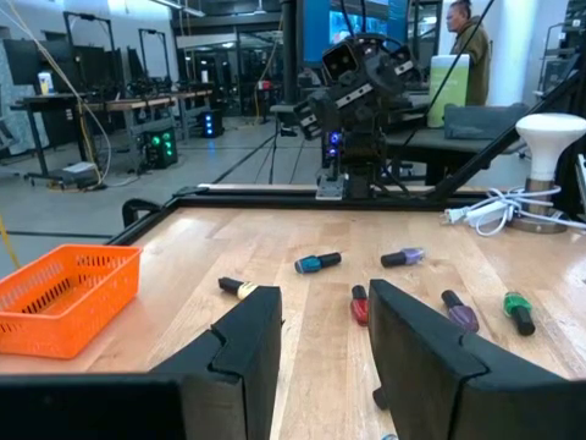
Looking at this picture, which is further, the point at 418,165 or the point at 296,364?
the point at 418,165

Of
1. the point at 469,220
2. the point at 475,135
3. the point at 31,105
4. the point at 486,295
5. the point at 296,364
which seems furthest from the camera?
the point at 31,105

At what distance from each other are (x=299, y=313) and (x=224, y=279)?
110 mm

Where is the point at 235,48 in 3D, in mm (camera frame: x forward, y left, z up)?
(4381, 647, 1904)

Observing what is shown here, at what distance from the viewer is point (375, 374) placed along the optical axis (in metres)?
0.343

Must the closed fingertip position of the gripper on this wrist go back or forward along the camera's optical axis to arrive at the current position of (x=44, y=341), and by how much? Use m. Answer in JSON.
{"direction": "forward", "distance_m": 0.247}

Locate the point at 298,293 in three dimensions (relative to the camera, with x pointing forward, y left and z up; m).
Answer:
(0.473, -0.006, -0.088)

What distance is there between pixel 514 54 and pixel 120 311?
402.2 cm

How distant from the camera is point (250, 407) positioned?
2.46 inches

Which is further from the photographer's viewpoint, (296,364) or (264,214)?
(264,214)

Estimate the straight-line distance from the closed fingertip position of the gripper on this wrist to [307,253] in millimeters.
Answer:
473

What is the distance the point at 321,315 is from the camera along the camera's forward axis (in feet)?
1.411

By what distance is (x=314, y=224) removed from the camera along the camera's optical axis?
2.260ft

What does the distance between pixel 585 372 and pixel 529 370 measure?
1.209 feet

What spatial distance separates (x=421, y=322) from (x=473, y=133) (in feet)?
3.652

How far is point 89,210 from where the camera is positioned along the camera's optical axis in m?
2.958

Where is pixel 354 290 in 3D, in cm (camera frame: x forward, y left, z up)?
(45.4, -7.0, -8.1)

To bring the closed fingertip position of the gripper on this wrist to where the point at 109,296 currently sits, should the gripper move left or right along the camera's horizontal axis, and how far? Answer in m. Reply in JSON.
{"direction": "left", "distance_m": 0.199}

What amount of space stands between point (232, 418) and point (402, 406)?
0.149 ft

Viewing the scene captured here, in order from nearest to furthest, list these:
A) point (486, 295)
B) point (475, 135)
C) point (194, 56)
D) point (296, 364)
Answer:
1. point (296, 364)
2. point (486, 295)
3. point (475, 135)
4. point (194, 56)

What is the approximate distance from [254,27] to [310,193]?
4080 mm

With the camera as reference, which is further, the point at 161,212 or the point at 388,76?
the point at 161,212

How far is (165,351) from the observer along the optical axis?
0.378m

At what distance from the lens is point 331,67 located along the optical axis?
1.893 feet

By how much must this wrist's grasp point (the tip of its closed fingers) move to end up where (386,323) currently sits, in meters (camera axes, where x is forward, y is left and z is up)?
(-0.019, -0.013, -0.003)

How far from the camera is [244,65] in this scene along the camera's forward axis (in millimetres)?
4462

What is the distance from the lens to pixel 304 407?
312 mm
